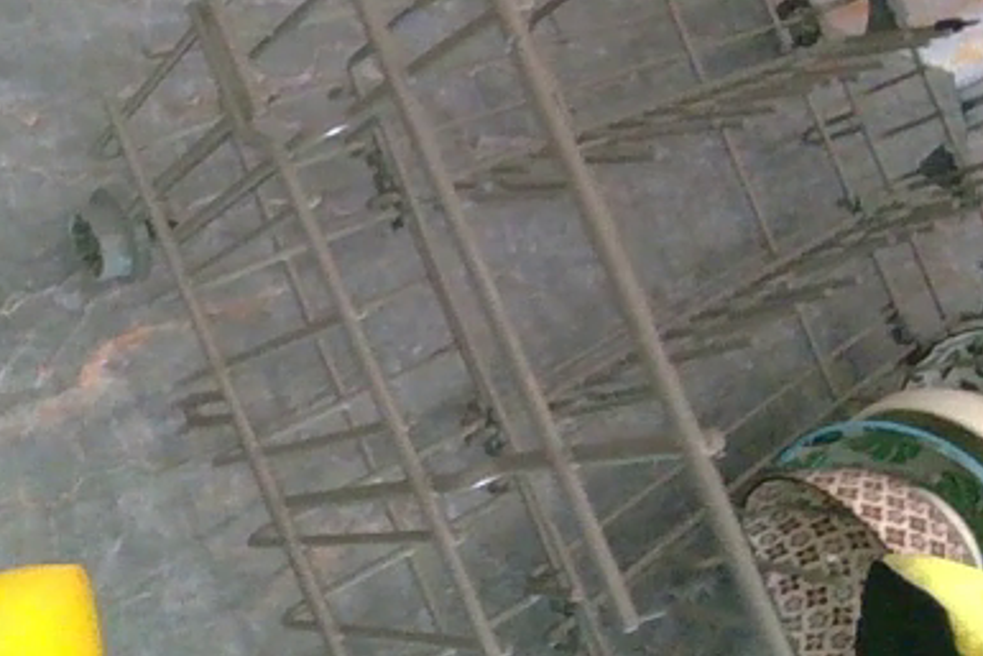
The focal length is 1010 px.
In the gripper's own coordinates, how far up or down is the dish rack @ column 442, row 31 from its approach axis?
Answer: Move the gripper 5.3 cm down.
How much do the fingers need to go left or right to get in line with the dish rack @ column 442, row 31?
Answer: Close to 1.8 cm left.
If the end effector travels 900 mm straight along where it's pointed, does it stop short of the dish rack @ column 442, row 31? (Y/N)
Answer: N
